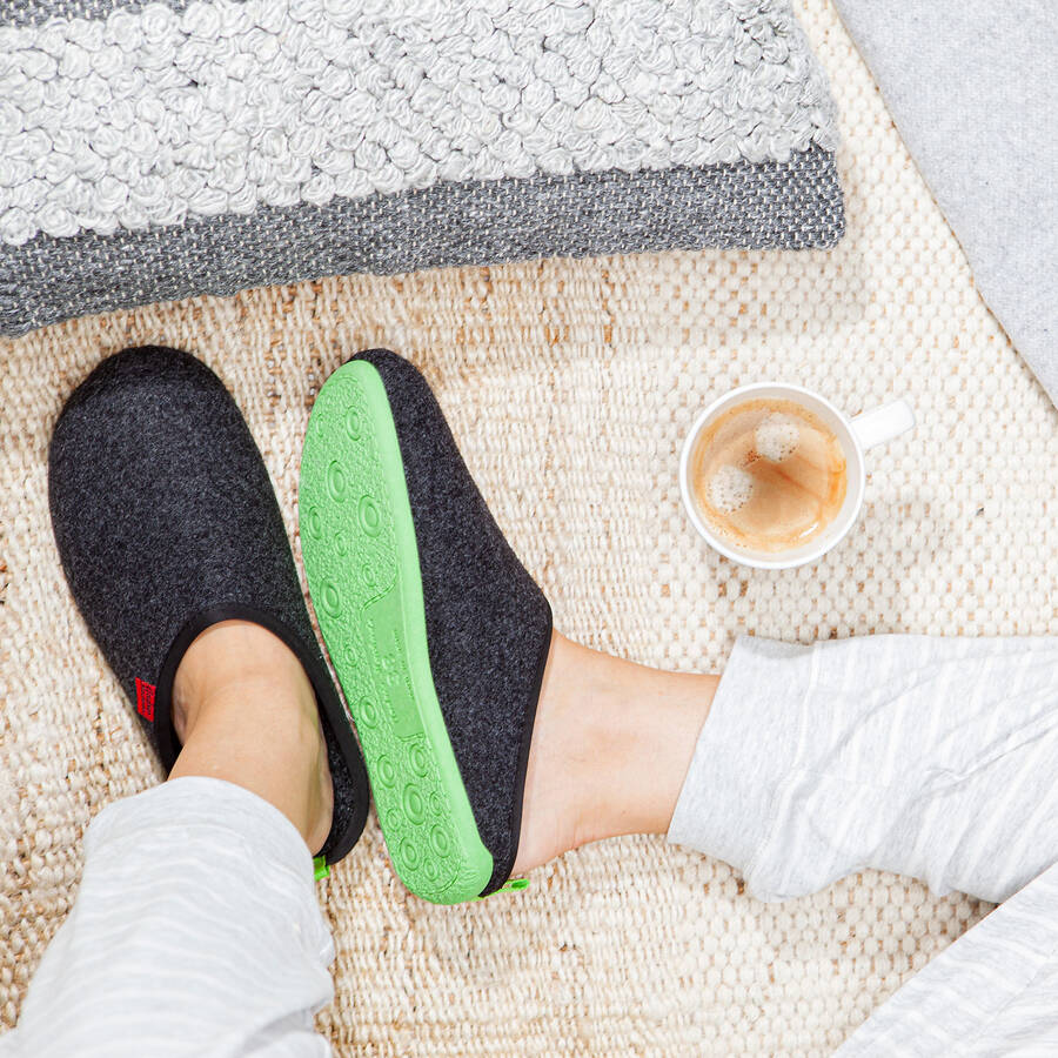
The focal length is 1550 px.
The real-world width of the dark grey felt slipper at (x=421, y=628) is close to 10.5 cm.
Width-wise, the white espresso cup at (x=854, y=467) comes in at 8.2 cm.
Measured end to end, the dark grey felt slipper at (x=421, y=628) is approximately 26.2 cm.
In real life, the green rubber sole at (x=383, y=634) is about 25.4 cm long.
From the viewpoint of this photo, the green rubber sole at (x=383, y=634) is 73.2 cm away.
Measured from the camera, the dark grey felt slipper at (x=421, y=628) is 72.4 cm away.
